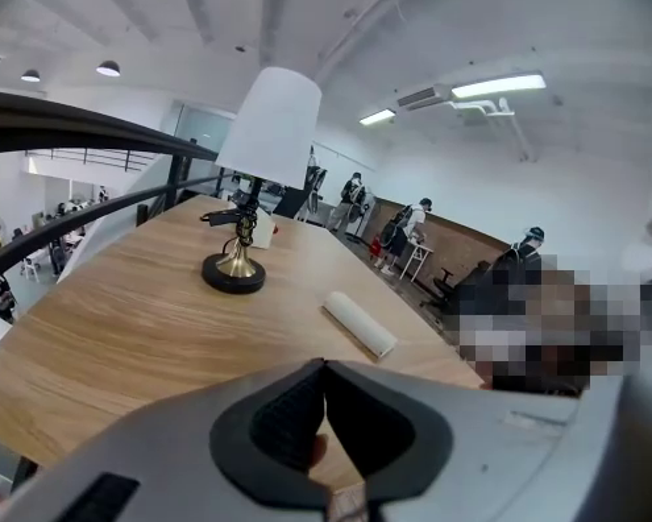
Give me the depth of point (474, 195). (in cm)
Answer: 298
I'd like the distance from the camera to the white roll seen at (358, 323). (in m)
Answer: 0.38
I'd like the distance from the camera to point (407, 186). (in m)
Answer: 4.39
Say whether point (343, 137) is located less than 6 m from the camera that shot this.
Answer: yes
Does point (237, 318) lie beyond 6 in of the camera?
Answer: yes
